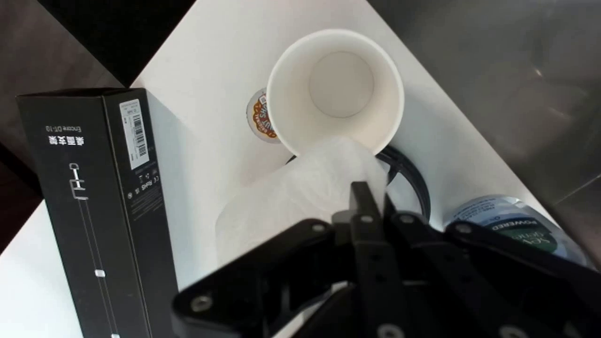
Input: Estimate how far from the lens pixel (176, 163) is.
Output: 15.2 inches
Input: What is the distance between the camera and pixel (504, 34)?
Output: 18.1 inches
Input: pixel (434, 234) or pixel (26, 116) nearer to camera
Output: pixel (434, 234)
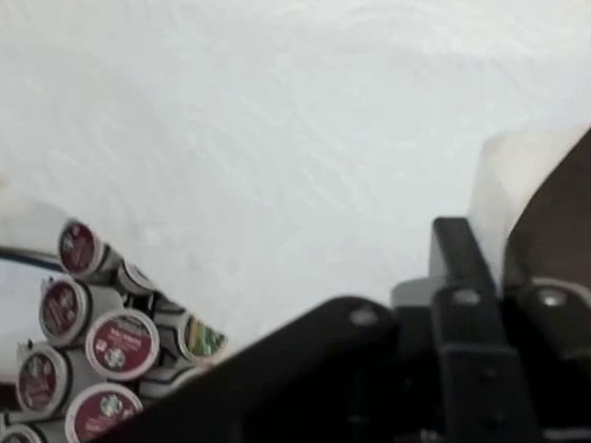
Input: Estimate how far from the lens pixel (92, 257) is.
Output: 23.0 inches
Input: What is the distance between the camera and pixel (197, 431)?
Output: 3.7 inches
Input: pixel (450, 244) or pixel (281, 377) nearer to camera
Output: pixel (281, 377)
